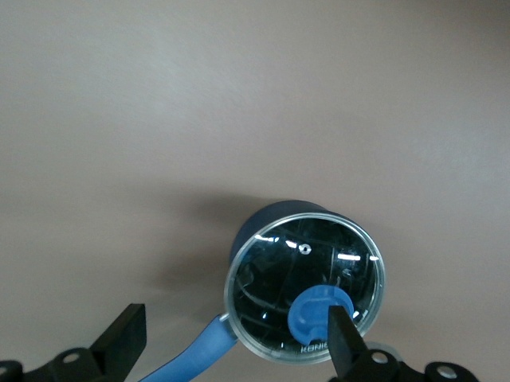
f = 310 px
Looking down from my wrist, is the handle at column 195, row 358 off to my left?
yes
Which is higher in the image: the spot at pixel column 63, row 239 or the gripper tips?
the spot at pixel column 63, row 239
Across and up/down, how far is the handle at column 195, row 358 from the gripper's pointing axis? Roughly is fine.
left by 5 centimetres and down by 12 centimetres
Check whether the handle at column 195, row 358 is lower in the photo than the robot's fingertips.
yes
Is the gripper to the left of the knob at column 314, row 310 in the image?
yes
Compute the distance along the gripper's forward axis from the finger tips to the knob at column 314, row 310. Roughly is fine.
11 centimetres
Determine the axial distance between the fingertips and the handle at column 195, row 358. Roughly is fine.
15 centimetres
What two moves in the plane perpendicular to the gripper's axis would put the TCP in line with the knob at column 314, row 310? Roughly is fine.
right by 6 centimetres and down by 5 centimetres
